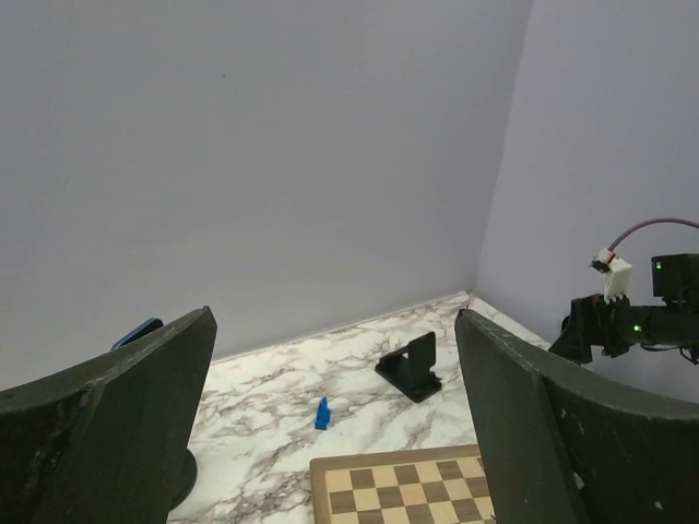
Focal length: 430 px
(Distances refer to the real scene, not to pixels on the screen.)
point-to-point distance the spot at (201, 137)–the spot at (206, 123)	0.021m.
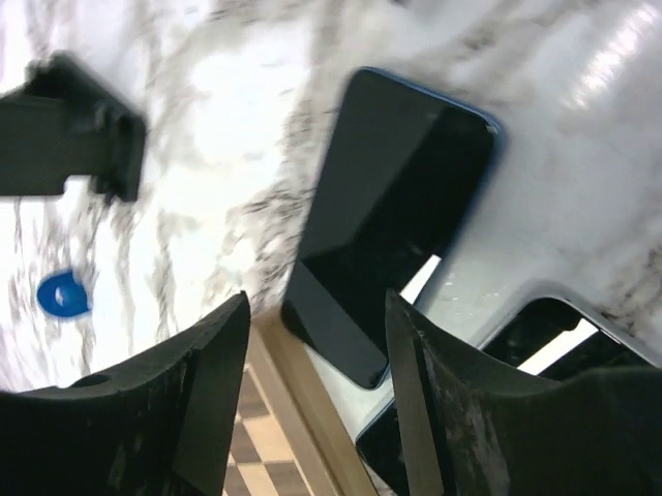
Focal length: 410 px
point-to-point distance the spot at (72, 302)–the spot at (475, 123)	0.405m.
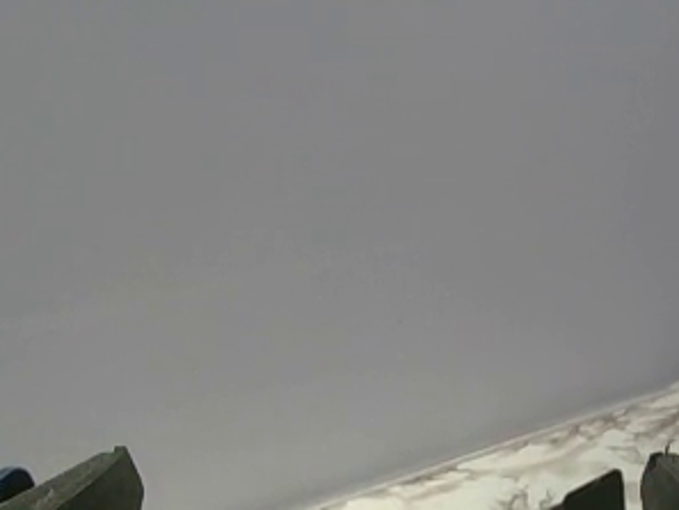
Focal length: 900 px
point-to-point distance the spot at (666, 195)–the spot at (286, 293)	0.437m.
